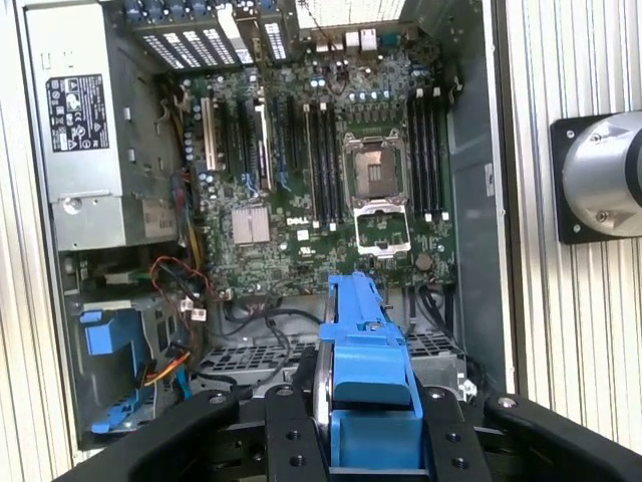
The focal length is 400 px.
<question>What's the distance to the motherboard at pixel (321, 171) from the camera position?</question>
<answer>Approximately 0.488 meters.</answer>
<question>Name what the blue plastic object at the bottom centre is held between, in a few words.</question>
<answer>The black gripper fingers</answer>
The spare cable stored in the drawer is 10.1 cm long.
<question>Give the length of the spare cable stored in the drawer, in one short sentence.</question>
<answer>The spare cable is 10.1 cm long.</answer>
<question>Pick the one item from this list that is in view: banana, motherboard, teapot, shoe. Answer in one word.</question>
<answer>Motherboard</answer>
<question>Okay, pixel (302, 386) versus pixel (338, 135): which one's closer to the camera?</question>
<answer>I'd say pixel (302, 386).</answer>
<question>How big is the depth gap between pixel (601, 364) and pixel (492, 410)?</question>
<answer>It's 0.413 meters farther away.</answer>
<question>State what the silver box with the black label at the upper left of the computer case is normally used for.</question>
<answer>Supplying power to the computer</answer>
